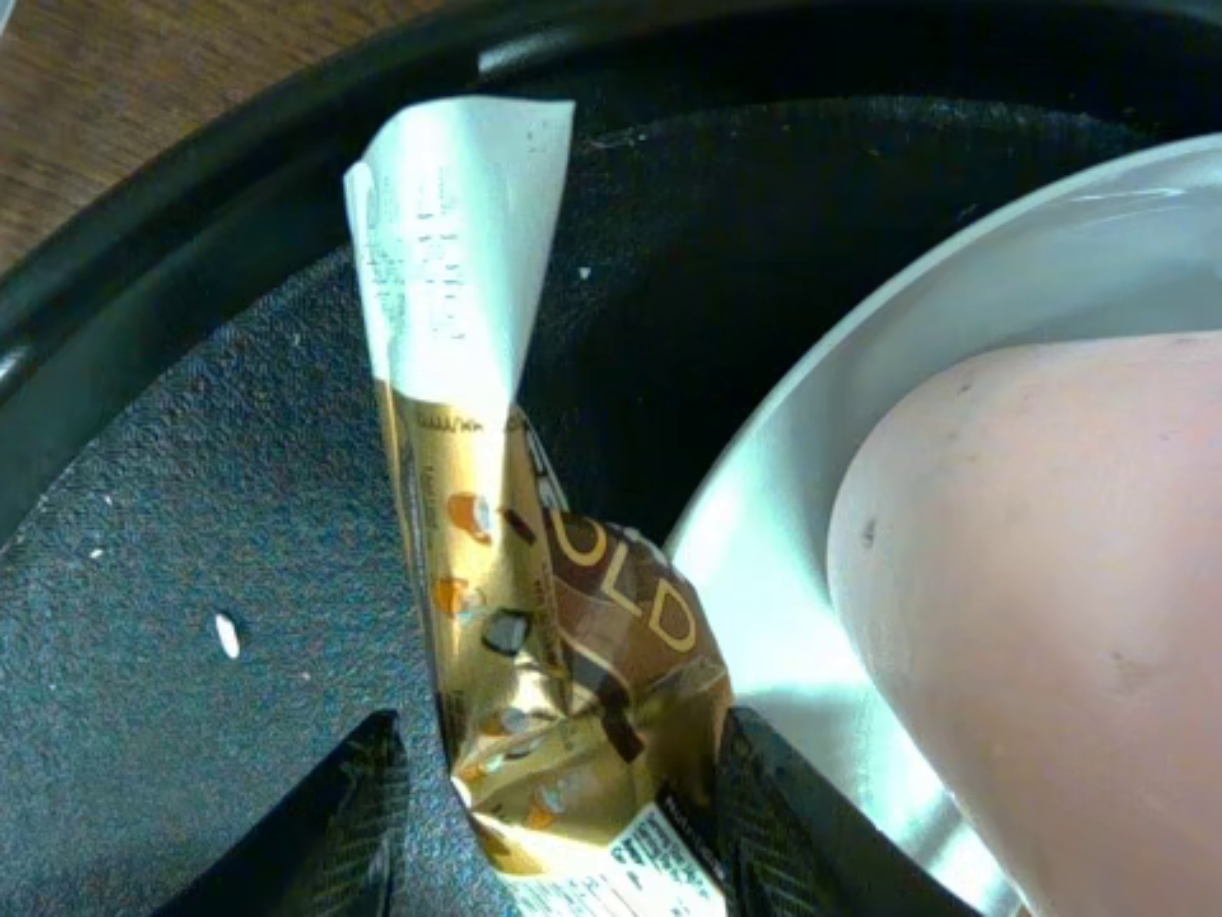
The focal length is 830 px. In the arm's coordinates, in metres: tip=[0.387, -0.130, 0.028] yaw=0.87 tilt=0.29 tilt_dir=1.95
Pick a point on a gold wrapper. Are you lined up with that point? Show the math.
Gold wrapper: at (576, 653)
Where the gripper would land: (561, 753)
Offset right in the image ~ 0.000 m
Offset up in the image ~ 0.017 m
Image right, in the arm's axes = (cos(yaw), sin(yaw)) = (cos(0.87), sin(0.87)) = (0.645, 0.764)
Image up, in the arm's axes = (-sin(yaw), cos(yaw)) = (-0.764, 0.645)
Move = offset right * image right + offset up * image up = 0.000 * (0.645, 0.764) + 0.017 * (-0.764, 0.645) = (-0.013, 0.011) m
Target = tip + move = (0.387, -0.130) + (-0.013, 0.011) = (0.374, -0.119) m
Length of the move = sqrt((-0.013)**2 + 0.011**2) = 0.017 m
Lined up (within 0.02 m)? 0.017 < 0.02, so yes
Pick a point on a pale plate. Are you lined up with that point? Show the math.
Pale plate: at (1187, 240)
Where the gripper would land: (561, 753)
Offset right in the image ~ 0.095 m
Offset up in the image ~ 0.061 m
Image right, in the arm's axes = (cos(yaw), sin(yaw)) = (cos(0.87), sin(0.87)) = (0.645, 0.764)
Image up, in the arm's axes = (-sin(yaw), cos(yaw)) = (-0.764, 0.645)
Move = offset right * image right + offset up * image up = 0.095 * (0.645, 0.764) + 0.061 * (-0.764, 0.645) = (0.015, 0.112) m
Target = tip + move = (0.387, -0.130) + (0.015, 0.112) = (0.402, -0.018) m
Length of the move = sqrt(0.015**2 + 0.112**2) = 0.113 m
Lined up (within 0.02 m)? 0.113 >= 0.02, so no
